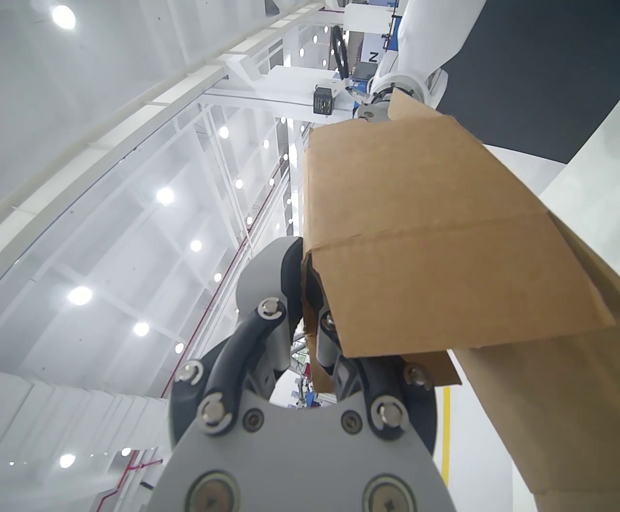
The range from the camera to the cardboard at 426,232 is 0.08 m.
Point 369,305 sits 0.07 m from the camera.
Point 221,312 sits 6.95 m from the camera.
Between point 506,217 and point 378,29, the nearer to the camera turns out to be point 506,217.
